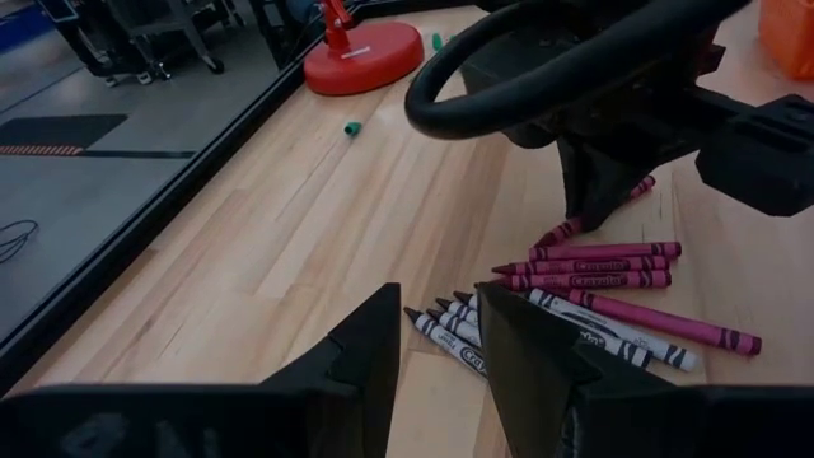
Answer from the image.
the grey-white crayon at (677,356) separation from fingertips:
13.9 cm.
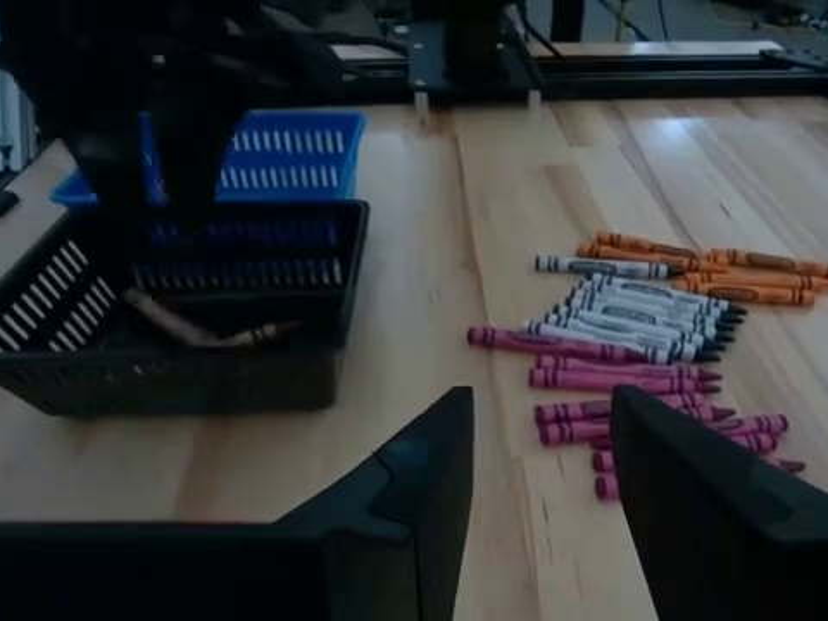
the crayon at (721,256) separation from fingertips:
27.7 cm.
